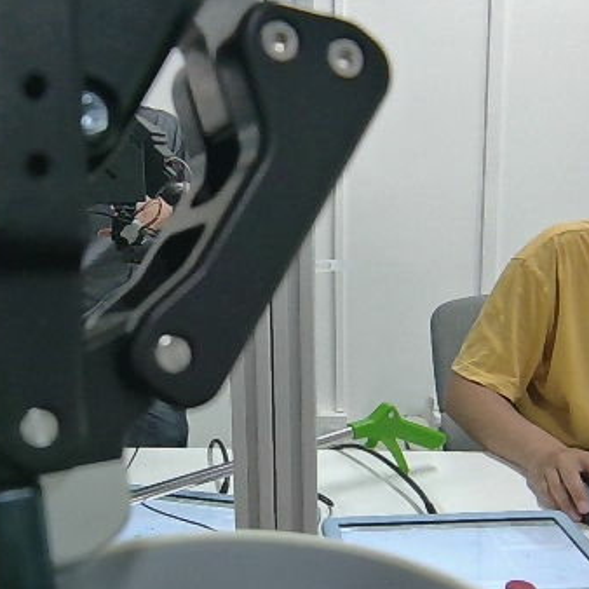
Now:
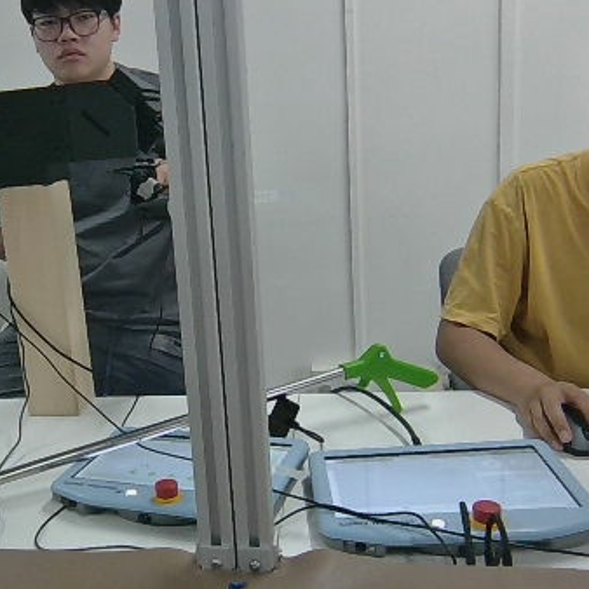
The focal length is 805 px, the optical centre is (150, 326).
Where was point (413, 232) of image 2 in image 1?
[397, 279]
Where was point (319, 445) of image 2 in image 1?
[329, 509]
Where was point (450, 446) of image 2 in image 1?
[470, 516]
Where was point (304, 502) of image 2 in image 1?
hidden
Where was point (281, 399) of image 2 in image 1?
hidden
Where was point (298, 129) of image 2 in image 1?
hidden
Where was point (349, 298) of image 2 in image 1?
[331, 343]
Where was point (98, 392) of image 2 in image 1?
hidden
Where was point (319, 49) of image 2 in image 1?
hidden
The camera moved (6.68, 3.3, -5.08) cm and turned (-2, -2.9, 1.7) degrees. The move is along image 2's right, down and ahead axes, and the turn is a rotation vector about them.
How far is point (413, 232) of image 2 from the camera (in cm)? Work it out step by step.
In image 1: (397, 279)
Lens distortion: small
Without the rotation = (397, 279) rotated by (2, 2.9, -1.7) degrees = (441, 242)
Disparity in x = 441 - 413 = 28 px
Pixels from centre = 441 - 150 = 291 px
Depth = (focal length · move right - pixels from centre · move ahead) / disparity = (805 · 6.68 - 291 · (-5.08)) / 28 = (5377.4 - (-1478.28)) / 28 = 6855.68 / 28 = 244.8 cm
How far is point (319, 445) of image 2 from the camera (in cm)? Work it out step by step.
In image 1: (329, 509)
Lens distortion: small
Without the rotation = (329, 509) rotated by (2, 2.9, -1.7) degrees = (376, 476)
Disparity in x = 376 - 319 = 57 px
Pixels from centre = 376 - 150 = 226 px
Depth = (focal length · move right - pixels from centre · move ahead) / disparity = (805 · 6.68 - 226 · (-5.08)) / 57 = (5377.4 - (-1148.08)) / 57 = 6525.48 / 57 = 114.5 cm
